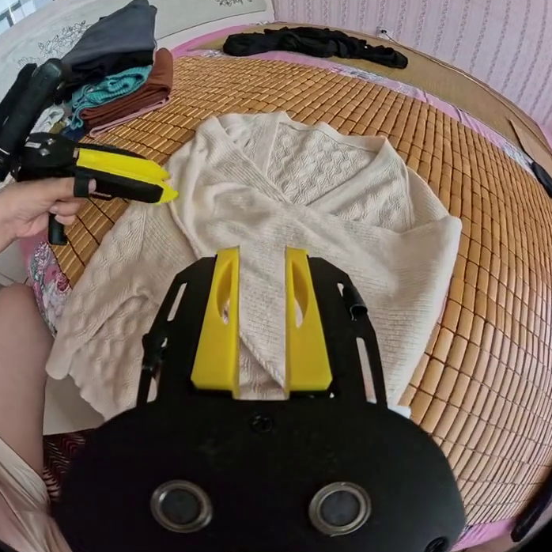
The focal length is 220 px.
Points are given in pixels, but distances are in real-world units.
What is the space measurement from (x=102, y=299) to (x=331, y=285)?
0.862 feet

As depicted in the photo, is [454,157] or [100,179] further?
[454,157]

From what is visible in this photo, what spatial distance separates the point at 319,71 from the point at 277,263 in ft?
2.08

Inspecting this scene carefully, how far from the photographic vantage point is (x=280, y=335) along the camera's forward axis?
0.22 metres

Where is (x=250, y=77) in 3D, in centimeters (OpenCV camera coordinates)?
(-6.6, -54.9, 45.4)

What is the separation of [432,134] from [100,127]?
2.665 ft

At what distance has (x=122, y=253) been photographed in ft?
0.78

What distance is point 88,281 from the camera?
222 mm

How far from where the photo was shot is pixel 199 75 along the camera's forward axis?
48.4 centimetres

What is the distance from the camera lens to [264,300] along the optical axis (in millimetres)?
224

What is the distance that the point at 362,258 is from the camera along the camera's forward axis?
24.8 centimetres

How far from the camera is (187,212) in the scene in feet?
0.85

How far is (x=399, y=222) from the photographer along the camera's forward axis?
0.27 metres

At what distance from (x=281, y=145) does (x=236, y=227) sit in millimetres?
183

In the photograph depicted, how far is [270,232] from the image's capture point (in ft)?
0.83

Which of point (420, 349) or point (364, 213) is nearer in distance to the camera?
point (420, 349)

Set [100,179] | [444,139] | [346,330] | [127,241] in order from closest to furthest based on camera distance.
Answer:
1. [346,330]
2. [100,179]
3. [127,241]
4. [444,139]

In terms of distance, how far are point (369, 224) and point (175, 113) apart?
1.595 feet

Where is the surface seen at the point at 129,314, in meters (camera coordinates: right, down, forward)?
(-0.166, 0.048, 0.218)

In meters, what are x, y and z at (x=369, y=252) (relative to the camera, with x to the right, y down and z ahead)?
(0.114, -0.026, 0.255)

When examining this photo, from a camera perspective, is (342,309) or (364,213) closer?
(342,309)

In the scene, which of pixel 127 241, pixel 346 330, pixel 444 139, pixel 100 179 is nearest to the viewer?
pixel 346 330
